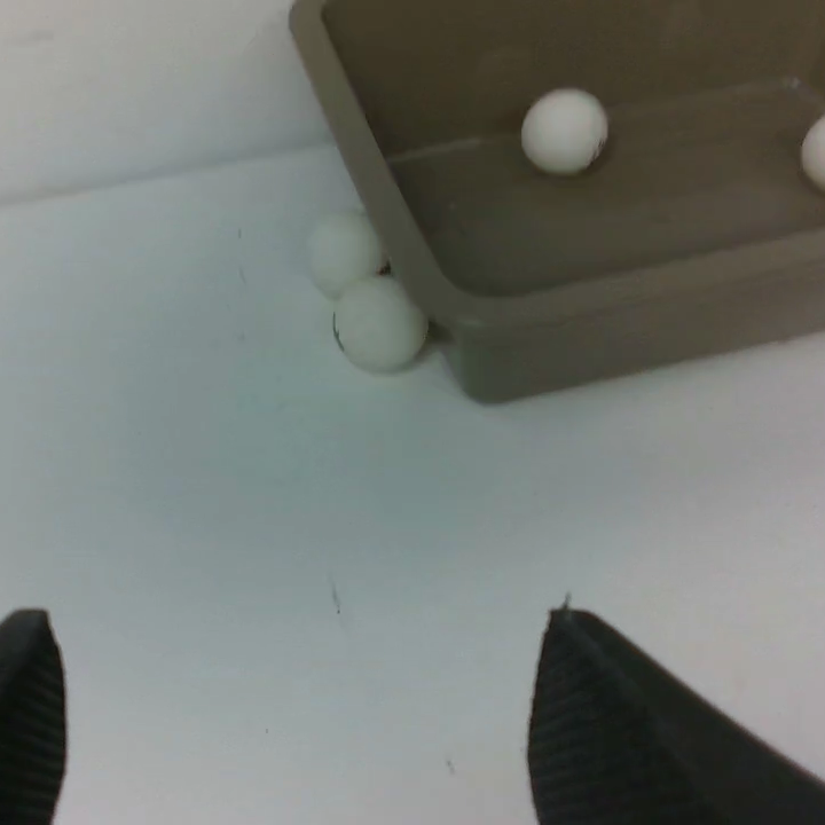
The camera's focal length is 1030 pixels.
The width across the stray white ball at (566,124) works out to 39mm.
